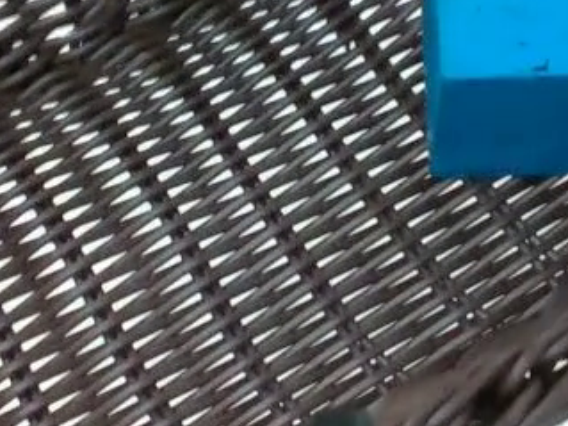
pixel of the large blue block ... column 551, row 25
point column 474, row 384 camera distance (inches) ... 7
depth reading for point column 515, row 403 (inches) ... 7
